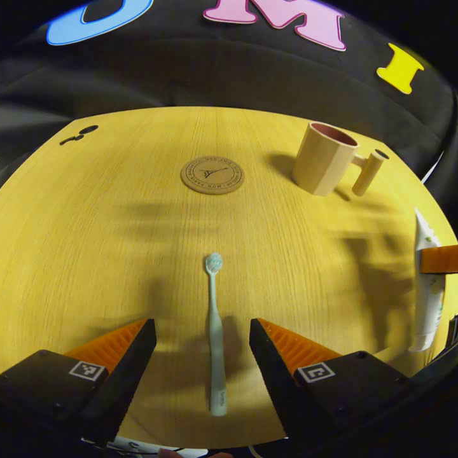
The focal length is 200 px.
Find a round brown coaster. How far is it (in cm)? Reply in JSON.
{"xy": [212, 173], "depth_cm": 30.0}
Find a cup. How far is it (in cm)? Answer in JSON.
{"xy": [328, 148], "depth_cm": 20.2}
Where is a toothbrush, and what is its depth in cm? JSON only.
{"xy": [215, 259], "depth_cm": 20.6}
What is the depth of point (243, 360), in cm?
14.9
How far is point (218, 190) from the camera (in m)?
0.277
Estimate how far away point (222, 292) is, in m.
0.192
